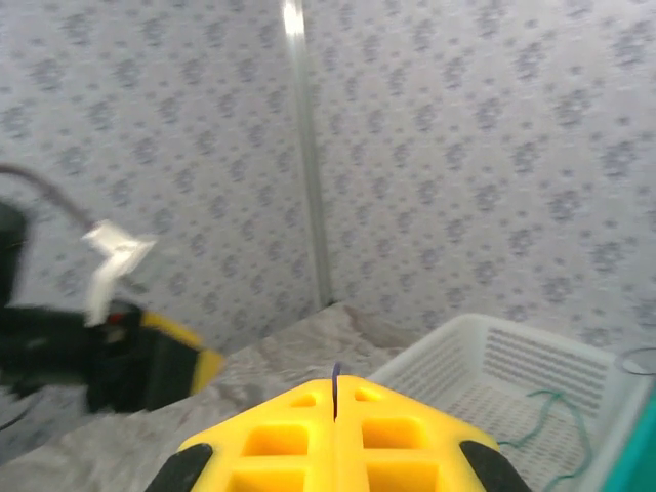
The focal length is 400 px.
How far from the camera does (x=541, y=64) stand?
1.733 ft

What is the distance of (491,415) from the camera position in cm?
58.1

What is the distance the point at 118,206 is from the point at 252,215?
0.270 metres

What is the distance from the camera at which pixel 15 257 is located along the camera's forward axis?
240mm

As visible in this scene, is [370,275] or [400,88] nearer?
[400,88]

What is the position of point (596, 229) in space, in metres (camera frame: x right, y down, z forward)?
(0.359, -0.023, 0.534)

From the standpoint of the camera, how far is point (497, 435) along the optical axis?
1.789ft

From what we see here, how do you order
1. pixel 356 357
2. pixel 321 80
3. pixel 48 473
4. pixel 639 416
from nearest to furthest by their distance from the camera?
1. pixel 639 416
2. pixel 48 473
3. pixel 356 357
4. pixel 321 80

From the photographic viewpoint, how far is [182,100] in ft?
2.417

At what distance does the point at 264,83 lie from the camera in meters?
0.839

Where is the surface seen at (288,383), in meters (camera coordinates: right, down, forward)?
(-0.073, 0.245, 0.713)

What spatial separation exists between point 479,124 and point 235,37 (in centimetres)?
50.0

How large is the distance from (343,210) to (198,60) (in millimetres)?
421

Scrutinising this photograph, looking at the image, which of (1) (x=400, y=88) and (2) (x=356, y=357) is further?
(2) (x=356, y=357)

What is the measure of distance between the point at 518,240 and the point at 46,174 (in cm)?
74.5

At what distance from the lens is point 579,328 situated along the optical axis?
587 millimetres

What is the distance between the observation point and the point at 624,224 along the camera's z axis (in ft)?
1.665

